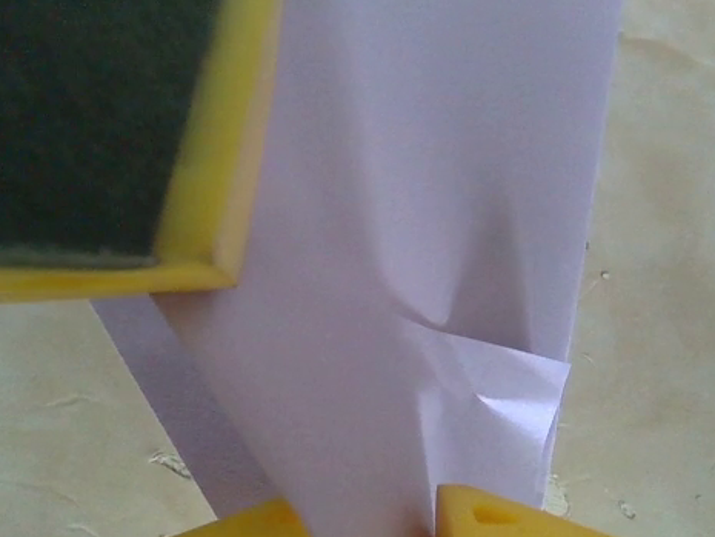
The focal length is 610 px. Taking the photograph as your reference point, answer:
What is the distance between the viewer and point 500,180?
0.387 ft

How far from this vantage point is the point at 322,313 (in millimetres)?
106

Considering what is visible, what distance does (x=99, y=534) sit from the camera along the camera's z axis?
0.316ft

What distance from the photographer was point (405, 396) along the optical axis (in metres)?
0.106

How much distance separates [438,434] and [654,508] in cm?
4.9

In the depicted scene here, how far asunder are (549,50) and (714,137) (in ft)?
0.144

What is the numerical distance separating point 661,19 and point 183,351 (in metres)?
0.124

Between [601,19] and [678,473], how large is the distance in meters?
0.097

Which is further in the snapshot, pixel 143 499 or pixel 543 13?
pixel 543 13

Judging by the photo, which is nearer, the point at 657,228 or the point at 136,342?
the point at 136,342

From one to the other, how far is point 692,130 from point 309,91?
0.085 metres

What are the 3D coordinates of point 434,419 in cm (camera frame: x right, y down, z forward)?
(1.4, 2.7, 10.7)

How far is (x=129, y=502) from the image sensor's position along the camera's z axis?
9.8cm

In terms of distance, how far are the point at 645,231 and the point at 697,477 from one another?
0.052m

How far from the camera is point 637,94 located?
0.129 meters

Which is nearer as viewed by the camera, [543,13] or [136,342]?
[136,342]

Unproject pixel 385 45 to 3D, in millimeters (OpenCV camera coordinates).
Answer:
(5, -43, 117)

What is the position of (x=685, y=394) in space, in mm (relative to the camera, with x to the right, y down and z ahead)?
(68, 26, 121)

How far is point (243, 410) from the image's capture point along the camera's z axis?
0.101 metres

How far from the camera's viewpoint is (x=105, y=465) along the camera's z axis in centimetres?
9.8

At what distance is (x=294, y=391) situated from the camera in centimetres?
10.3
